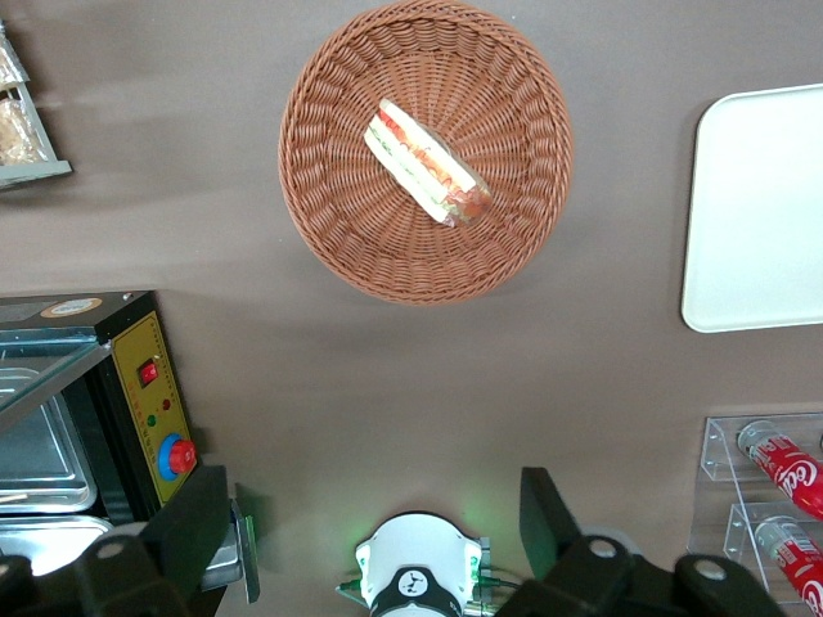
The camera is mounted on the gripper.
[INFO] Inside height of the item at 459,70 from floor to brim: 4.6 cm
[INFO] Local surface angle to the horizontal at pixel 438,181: 40 degrees
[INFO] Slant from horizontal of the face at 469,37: 68 degrees
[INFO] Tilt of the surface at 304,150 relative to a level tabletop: 58 degrees
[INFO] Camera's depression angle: 69 degrees
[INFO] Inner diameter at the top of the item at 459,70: 27.4 cm
